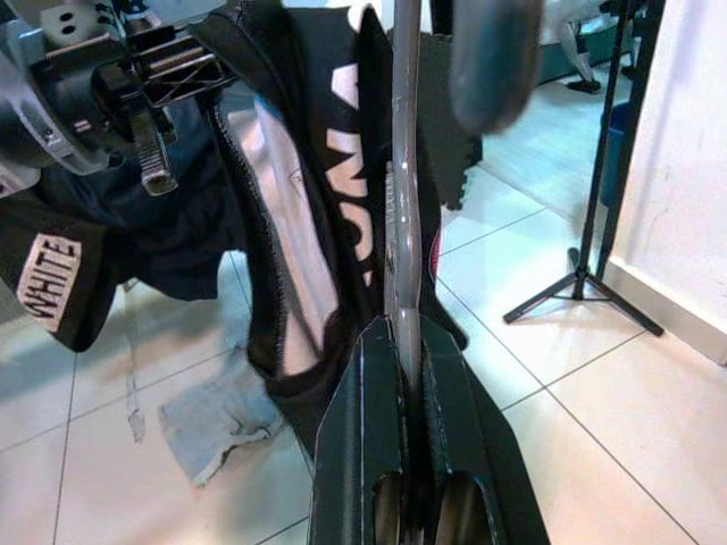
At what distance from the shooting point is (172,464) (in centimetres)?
99.3

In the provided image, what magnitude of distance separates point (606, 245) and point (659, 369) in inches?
12.55

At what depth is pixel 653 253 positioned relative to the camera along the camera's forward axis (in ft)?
3.438

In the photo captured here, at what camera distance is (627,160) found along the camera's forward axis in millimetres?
1012

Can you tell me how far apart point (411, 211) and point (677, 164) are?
1045 millimetres

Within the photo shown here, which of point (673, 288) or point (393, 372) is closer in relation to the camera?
point (393, 372)

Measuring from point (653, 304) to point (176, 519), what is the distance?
112.1 centimetres

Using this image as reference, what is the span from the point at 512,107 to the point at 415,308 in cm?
4.0

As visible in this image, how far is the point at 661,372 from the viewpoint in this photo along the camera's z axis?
0.932m

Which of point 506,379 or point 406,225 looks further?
point 506,379

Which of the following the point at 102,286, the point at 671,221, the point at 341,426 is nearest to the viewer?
the point at 341,426

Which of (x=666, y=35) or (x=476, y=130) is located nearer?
(x=476, y=130)

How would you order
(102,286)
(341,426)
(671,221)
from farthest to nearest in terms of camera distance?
(671,221) > (102,286) > (341,426)

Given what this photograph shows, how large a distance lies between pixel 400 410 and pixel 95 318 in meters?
0.696

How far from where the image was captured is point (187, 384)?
1163 millimetres

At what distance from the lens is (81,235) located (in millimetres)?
597

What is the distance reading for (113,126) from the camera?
191mm

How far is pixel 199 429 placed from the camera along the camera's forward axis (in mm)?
1043

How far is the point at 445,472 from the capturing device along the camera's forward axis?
2.60 inches

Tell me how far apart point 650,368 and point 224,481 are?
90.4cm

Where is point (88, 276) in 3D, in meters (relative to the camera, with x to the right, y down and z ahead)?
(-0.372, 0.013, 0.616)

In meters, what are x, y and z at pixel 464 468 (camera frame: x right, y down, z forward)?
(0.013, 0.027, 0.062)

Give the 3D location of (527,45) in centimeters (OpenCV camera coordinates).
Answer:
(2.6, -3.5, 7.3)
